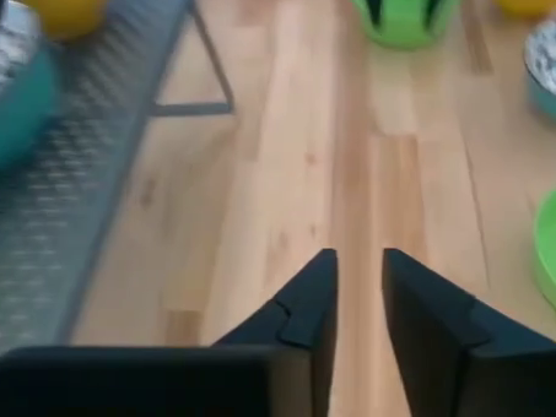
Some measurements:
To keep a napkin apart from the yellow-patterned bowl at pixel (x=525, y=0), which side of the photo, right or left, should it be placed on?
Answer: left
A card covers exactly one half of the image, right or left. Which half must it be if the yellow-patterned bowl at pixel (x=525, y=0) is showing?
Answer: left
